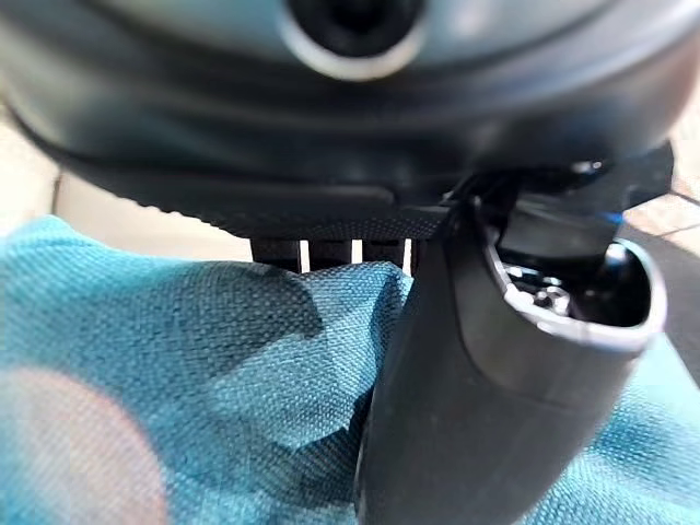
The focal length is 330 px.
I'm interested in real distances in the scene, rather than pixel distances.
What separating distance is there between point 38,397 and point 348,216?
0.104 meters

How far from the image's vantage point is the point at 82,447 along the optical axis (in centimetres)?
9.1

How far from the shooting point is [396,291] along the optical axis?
90 millimetres

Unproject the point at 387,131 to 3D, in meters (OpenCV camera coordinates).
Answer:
(0.003, -0.022, 0.050)

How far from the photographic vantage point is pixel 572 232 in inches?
2.38

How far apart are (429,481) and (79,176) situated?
94 millimetres

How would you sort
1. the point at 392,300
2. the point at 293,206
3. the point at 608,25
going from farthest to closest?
the point at 392,300
the point at 293,206
the point at 608,25

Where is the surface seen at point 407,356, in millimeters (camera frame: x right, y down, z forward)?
(9, 18, 75)

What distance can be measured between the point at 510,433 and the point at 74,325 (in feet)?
0.385

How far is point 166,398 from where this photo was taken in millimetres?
94

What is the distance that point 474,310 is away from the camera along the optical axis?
0.197ft

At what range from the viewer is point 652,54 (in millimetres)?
43

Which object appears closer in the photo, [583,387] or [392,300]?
[583,387]

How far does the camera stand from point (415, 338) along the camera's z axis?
0.073 metres

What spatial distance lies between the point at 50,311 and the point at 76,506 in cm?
5.5

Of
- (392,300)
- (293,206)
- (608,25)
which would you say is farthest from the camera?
(392,300)

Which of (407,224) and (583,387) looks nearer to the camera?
(583,387)

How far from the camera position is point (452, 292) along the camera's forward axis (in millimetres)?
62

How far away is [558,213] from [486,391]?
3.6 centimetres

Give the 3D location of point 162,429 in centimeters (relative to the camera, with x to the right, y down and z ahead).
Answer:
(-5.7, 4.3, 9.3)

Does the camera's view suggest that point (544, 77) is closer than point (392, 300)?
Yes

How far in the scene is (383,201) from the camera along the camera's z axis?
0.212 feet
